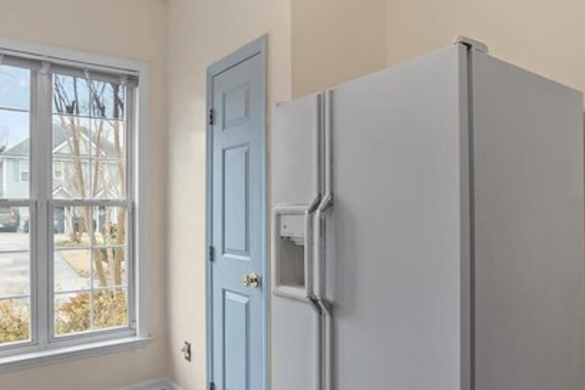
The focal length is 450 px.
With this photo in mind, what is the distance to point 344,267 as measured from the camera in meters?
1.46

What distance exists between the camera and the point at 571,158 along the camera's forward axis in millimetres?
1572

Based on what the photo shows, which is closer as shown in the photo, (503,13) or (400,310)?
(400,310)

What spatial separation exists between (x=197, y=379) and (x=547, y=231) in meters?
2.25

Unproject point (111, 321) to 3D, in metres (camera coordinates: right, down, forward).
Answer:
(-1.28, 0.90, 3.11)

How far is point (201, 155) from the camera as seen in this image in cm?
282

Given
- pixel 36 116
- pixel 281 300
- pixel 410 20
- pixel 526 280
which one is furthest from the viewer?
pixel 36 116

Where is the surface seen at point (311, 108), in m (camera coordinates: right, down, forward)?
(0.07, -0.31, 1.61)

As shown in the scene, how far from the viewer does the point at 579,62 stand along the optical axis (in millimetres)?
1713

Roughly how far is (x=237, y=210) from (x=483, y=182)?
1514 mm

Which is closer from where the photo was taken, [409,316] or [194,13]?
[409,316]

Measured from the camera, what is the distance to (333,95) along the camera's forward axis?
153cm

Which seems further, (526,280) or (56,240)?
(56,240)

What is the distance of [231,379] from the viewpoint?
97.6 inches

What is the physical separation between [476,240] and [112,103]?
8.97 feet

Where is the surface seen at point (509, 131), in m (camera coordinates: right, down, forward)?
(0.62, -0.18, 1.32)

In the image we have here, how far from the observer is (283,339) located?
171cm

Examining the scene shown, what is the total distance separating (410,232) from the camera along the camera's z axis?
1259 mm

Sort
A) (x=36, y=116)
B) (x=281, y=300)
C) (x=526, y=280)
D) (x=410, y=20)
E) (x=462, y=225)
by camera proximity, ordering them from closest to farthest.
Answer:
(x=462, y=225)
(x=526, y=280)
(x=281, y=300)
(x=410, y=20)
(x=36, y=116)

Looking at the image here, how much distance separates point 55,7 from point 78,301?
1923 millimetres

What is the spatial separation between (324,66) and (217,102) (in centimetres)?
77

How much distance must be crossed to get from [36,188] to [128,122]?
760mm

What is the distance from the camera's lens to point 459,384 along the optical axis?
43.9 inches
